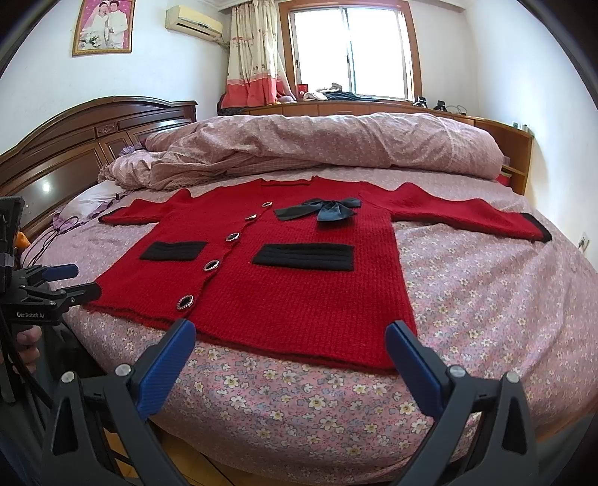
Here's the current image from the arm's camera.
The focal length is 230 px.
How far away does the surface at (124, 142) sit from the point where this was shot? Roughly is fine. approximately 114 cm
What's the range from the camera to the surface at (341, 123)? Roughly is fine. approximately 60 cm
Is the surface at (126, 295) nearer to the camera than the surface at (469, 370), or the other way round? the surface at (469, 370)
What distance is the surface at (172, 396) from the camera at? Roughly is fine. approximately 16 cm
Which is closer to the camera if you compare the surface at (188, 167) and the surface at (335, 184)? the surface at (335, 184)
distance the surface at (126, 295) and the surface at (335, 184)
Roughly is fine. approximately 47 cm
